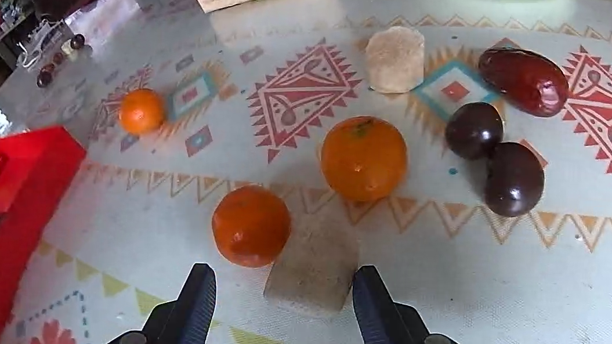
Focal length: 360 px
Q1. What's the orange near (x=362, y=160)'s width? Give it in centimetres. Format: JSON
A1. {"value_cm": 3.5}

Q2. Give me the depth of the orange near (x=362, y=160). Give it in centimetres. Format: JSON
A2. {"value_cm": 13.4}

